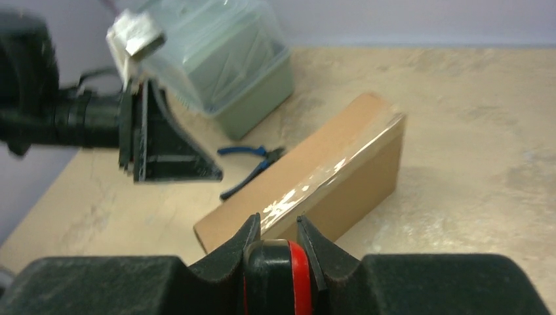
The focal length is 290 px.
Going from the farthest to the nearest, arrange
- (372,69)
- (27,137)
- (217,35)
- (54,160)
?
1. (54,160)
2. (372,69)
3. (217,35)
4. (27,137)

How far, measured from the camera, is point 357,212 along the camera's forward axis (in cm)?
41.7

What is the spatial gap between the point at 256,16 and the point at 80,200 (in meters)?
0.548

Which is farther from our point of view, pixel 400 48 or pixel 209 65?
pixel 400 48

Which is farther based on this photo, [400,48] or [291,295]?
[400,48]

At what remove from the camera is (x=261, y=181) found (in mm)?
314

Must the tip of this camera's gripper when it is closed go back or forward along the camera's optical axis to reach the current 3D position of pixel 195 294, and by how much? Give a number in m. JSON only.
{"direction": "back", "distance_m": 0.111}

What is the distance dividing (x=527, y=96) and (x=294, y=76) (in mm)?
447

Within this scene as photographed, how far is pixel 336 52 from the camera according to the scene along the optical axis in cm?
67.8

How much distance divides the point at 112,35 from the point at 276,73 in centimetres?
32.5

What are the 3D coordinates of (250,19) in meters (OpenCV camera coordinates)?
(-0.055, -0.237, 0.473)

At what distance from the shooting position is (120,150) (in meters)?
0.270

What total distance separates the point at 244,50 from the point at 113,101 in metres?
0.268

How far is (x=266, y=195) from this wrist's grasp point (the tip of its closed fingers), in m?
0.155

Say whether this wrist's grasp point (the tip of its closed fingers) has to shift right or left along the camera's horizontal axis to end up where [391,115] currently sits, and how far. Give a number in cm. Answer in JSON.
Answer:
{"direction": "right", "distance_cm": 12.1}

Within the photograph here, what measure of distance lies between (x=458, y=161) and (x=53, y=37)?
0.905m

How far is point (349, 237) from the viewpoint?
43.8 centimetres

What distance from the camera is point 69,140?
0.275 meters

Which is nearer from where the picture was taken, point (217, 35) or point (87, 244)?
point (217, 35)

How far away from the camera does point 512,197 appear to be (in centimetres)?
40.9

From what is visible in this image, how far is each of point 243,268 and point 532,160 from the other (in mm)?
530

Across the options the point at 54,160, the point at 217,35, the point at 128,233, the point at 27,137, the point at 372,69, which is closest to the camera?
the point at 27,137

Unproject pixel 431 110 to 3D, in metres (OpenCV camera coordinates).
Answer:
(0.274, -0.094, 0.524)

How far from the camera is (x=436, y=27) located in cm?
60.3

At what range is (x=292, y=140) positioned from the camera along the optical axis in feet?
1.866

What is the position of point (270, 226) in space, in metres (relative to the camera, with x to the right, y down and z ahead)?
(-0.013, 0.064, 0.280)

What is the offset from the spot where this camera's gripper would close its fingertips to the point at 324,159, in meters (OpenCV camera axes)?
(0.046, -0.029, 0.160)
